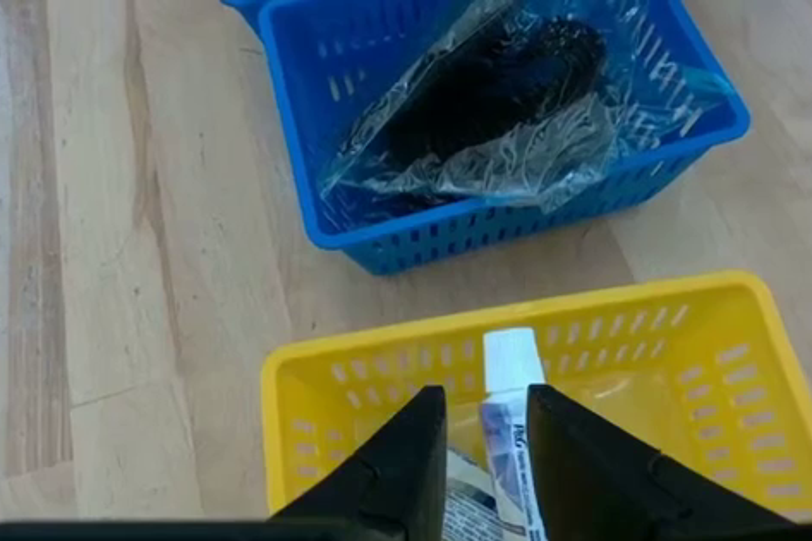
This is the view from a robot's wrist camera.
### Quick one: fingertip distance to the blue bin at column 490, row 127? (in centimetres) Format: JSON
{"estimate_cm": 11.1}

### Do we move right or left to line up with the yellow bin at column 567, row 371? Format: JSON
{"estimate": "right"}

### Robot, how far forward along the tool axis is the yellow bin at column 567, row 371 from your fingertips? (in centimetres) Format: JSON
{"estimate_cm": 8.6}

